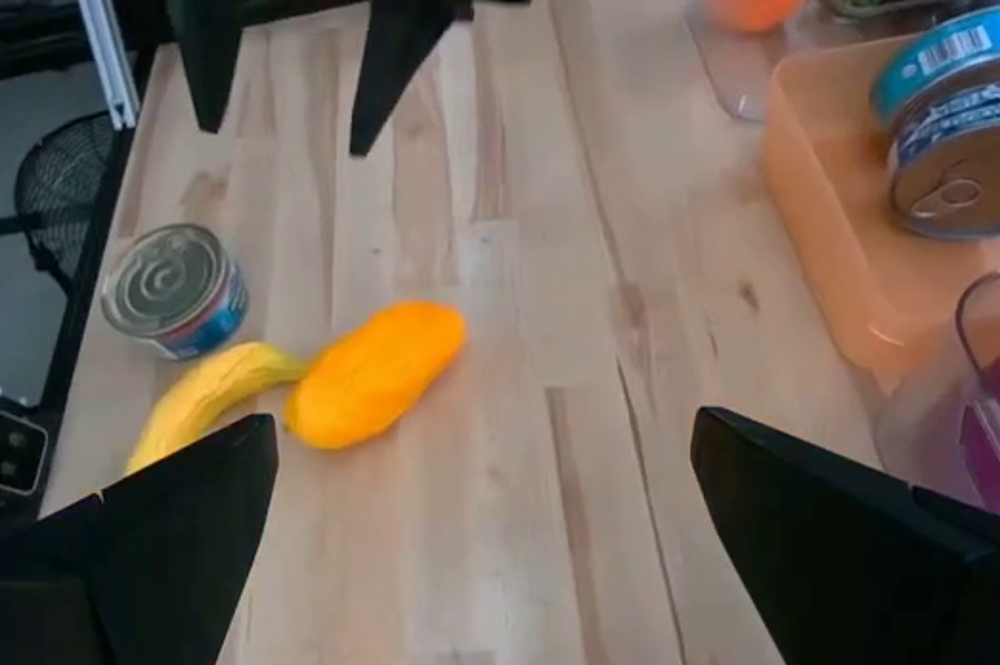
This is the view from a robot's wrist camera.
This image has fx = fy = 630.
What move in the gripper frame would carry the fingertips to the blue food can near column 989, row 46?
Right: 10.8 in; up: 3.4 in; forward: 10.2 in.
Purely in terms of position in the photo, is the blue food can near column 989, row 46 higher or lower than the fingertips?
Higher.
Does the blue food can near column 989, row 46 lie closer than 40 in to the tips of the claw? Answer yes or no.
Yes.
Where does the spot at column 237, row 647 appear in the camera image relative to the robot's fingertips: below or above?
Below.
